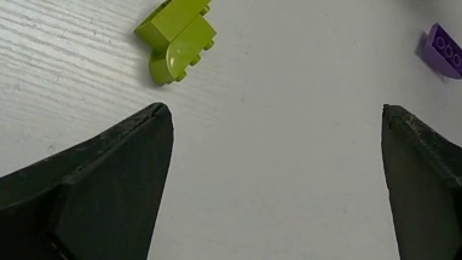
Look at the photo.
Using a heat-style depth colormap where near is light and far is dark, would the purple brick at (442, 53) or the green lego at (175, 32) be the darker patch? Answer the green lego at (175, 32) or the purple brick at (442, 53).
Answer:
The purple brick.
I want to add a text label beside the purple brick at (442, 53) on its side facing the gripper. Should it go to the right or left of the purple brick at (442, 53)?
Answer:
Left.
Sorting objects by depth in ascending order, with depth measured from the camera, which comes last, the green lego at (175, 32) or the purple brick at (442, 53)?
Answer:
The purple brick.
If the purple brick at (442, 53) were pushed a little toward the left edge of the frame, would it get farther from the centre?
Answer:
No.
